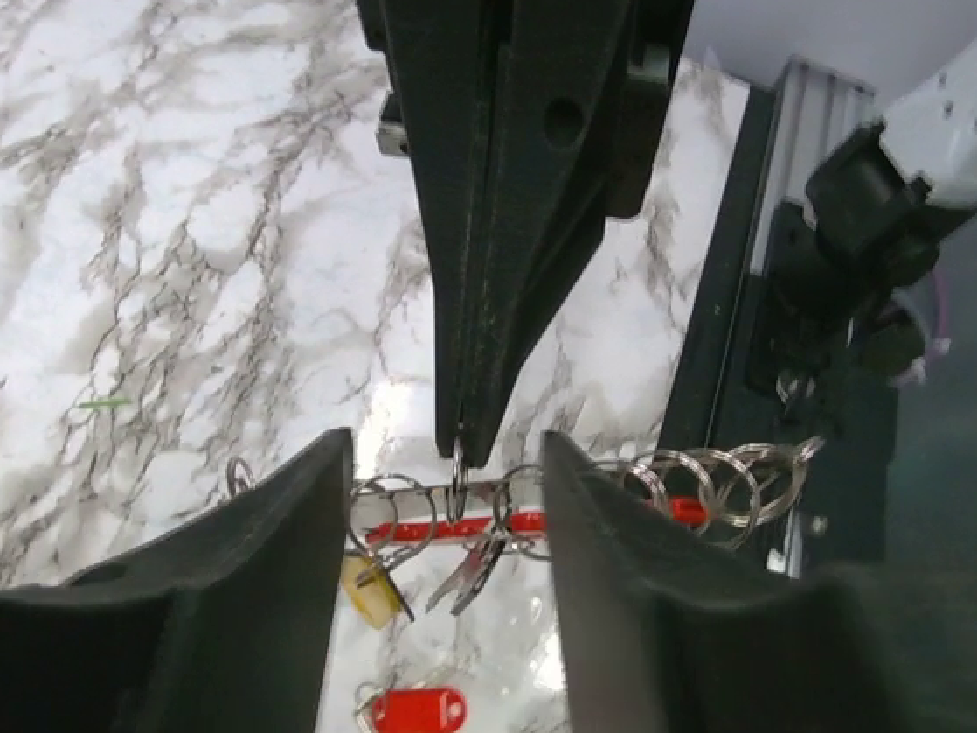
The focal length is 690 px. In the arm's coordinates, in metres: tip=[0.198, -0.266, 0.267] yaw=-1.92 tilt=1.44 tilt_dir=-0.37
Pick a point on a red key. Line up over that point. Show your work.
Red key: pixel (429, 711)
Spot straight below the gripper: (385, 646)
Gap right in the image ≈ 0.023 m
Gap up in the image ≈ -0.031 m
Image right, in the arm's axes = (cos(yaw), sin(yaw)) = (cos(-1.92), sin(-1.92)) = (-0.342, -0.940)
Image up, in the arm's axes = (-sin(yaw), cos(yaw)) = (0.940, -0.342)
Move = gap right × image right + gap up × image up = 0.023 × (-0.342, -0.940) + (-0.031) × (0.940, -0.342) = (-0.037, -0.011) m
Target = tip + move = (0.198, -0.266) + (-0.037, -0.011) = (0.161, -0.277) m
Distance to move = √((-0.037)² + (-0.011)²) = 0.039 m
Already lined up (within 0.02 m)? 0.039 ≥ 0.02, so no
